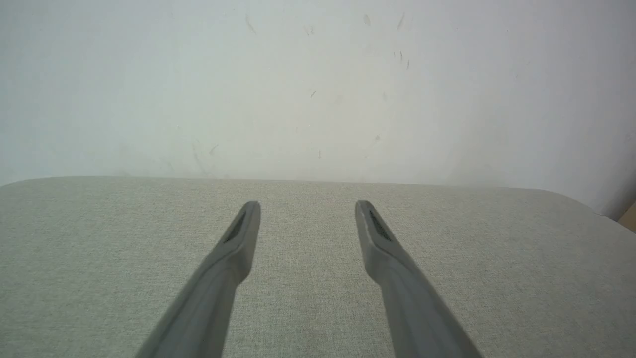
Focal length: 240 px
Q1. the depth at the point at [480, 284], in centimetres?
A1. I'd estimate 23.9 cm.

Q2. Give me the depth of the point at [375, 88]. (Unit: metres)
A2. Somewhere near 0.483 m.

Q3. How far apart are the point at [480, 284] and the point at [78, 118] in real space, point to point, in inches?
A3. Looks like 27.7 in.

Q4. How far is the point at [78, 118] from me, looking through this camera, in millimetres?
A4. Somewhere near 451 mm.

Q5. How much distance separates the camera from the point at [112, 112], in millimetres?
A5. I'd say 453 mm.

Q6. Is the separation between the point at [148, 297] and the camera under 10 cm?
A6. no

